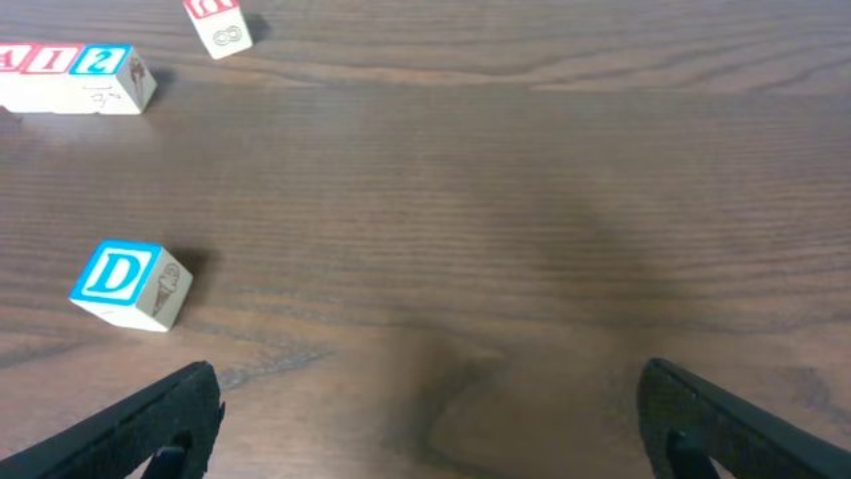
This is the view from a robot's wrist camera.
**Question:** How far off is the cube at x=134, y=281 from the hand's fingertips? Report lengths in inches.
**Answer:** Approximately 5.9 in.

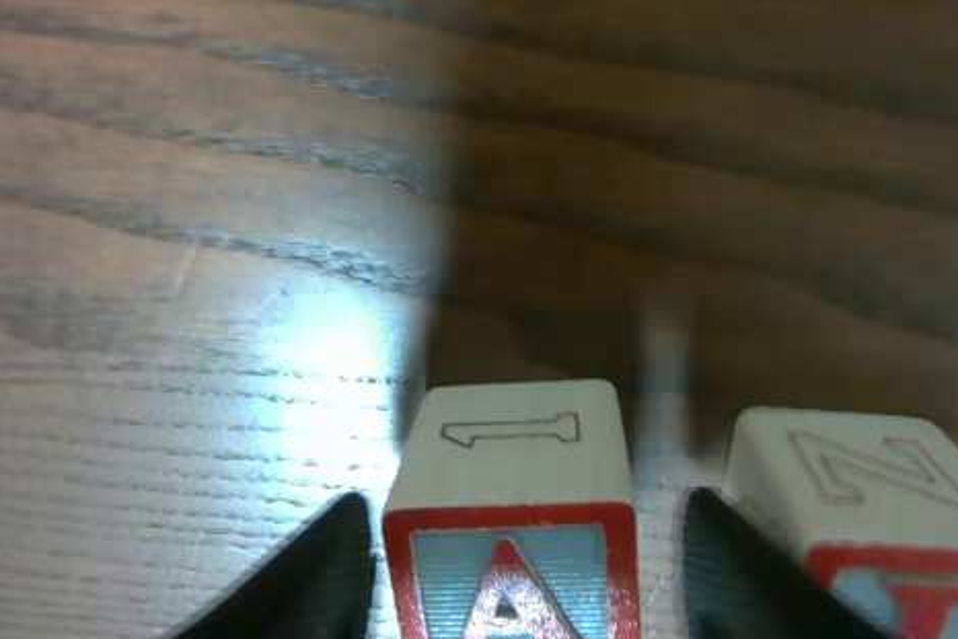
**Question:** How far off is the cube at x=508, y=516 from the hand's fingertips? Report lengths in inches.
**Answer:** Approximately 0.8 in.

